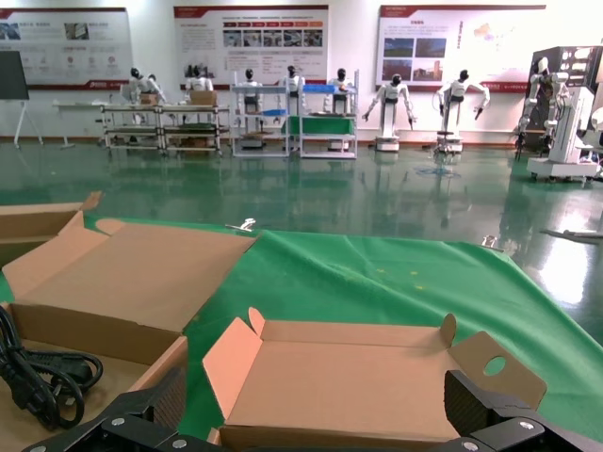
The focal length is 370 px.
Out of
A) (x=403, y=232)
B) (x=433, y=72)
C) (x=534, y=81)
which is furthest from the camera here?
(x=433, y=72)

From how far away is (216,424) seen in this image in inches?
13.78

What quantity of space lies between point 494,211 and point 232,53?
4.410 m

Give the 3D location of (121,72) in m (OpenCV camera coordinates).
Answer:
(-2.854, -2.422, 5.729)

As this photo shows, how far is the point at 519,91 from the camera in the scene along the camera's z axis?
5.116m

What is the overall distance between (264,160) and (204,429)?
479.9 cm

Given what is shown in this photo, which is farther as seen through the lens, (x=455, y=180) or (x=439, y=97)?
(x=439, y=97)

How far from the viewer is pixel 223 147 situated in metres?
5.586

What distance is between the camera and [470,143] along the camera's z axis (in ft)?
17.719

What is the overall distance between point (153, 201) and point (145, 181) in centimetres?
80.6

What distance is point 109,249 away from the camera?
564 mm

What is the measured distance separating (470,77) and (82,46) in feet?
19.088

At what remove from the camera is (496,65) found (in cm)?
504.3

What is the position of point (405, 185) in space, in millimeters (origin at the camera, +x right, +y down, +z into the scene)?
(1056, -428, 3810)

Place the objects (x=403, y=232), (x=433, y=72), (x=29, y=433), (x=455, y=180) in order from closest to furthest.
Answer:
(x=29, y=433), (x=403, y=232), (x=455, y=180), (x=433, y=72)

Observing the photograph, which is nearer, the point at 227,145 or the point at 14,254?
the point at 14,254

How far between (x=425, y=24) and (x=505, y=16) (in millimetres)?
1023

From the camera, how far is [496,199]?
3521mm

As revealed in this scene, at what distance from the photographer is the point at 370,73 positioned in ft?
17.568

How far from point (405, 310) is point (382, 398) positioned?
21.5 cm

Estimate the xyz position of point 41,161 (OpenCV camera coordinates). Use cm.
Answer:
(-332.6, -84.0, 464.6)

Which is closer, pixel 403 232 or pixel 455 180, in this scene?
pixel 403 232

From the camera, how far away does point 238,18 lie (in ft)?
17.755
